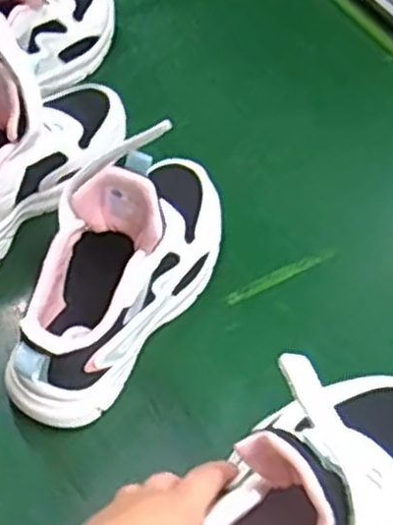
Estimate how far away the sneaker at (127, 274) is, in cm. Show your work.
Edge pixels: (197, 162), (9, 397)
True span parallel to the image plane ≈ 20.7 cm
Span in the image = √((197 - 9)² + (397 - 162)²) = 301 px
Focal length ≈ 750 px
Distance = focal length × true span / span in the image = 750 × 20.7 / 301 = 51.6 cm
